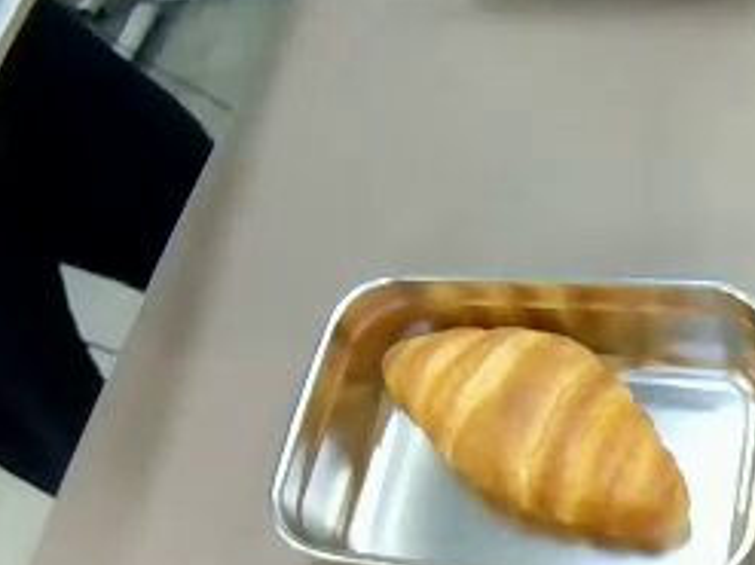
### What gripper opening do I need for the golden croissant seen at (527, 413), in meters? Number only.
0.070

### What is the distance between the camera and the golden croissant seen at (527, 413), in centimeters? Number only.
42.1

